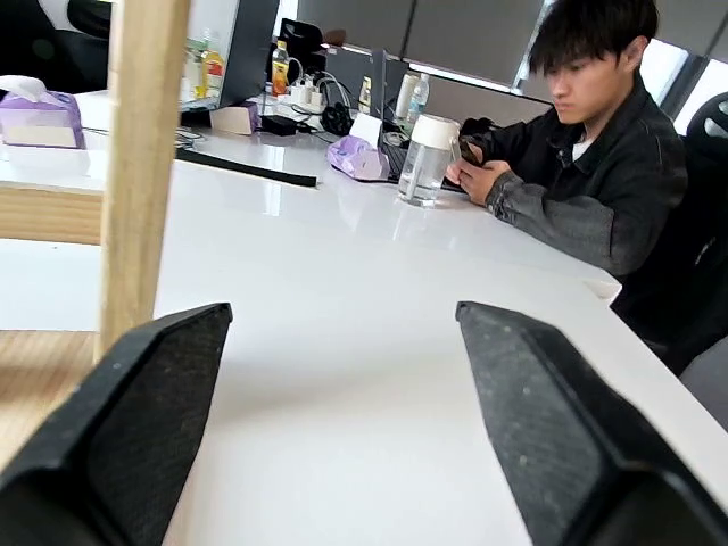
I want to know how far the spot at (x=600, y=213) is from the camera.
57.0 cm.
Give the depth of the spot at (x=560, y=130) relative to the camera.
77.9 cm.
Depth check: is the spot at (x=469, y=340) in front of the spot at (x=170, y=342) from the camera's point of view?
No.
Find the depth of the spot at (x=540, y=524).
6.2 cm.
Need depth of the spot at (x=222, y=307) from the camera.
9.8 cm.
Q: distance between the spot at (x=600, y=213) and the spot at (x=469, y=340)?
61.9 cm.
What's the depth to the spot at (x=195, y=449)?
7.8 cm.
